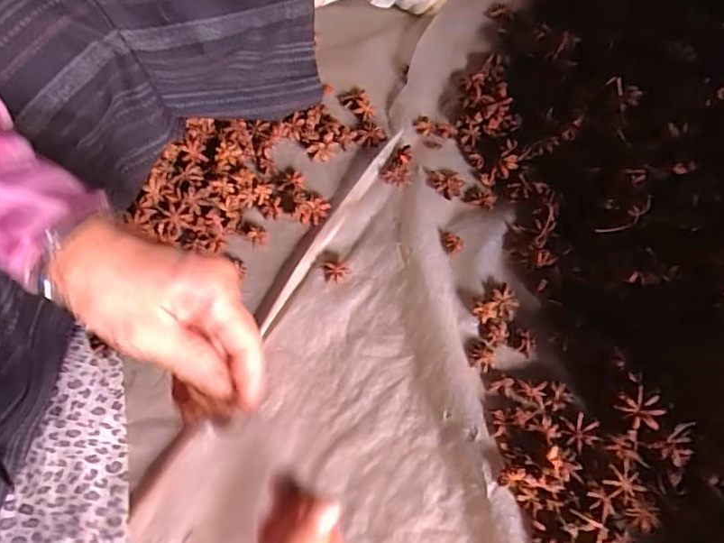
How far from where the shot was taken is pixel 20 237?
0.23 meters

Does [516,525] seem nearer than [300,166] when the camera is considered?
Yes

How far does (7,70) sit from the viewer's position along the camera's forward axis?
32.0 cm

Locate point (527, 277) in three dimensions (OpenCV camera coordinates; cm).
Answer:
(15.0, 0.5, 46.8)

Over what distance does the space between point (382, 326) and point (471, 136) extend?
0.748ft

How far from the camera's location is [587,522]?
1.239 feet

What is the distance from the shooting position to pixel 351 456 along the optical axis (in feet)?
1.35

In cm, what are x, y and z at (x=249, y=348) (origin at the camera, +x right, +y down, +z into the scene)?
(-6.0, 4.1, 26.7)

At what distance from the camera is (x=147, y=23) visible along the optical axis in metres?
0.37

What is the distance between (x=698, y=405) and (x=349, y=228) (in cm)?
30.9

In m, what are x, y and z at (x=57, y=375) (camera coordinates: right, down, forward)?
(-0.250, 0.085, 0.404)

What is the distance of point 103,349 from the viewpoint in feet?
1.41

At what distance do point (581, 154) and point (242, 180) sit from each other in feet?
1.04

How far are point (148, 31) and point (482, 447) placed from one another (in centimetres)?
40.3

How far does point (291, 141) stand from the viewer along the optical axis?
1.746 ft

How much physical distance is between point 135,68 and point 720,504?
52.8 cm

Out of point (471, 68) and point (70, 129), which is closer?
point (70, 129)

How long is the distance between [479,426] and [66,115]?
1.257ft

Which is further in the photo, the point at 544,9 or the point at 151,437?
the point at 544,9

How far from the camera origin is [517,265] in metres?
0.48

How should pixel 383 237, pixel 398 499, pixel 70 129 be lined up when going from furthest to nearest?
pixel 383 237, pixel 398 499, pixel 70 129

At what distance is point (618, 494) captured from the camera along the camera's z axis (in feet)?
1.27

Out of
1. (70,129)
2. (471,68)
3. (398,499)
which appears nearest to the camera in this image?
(70,129)
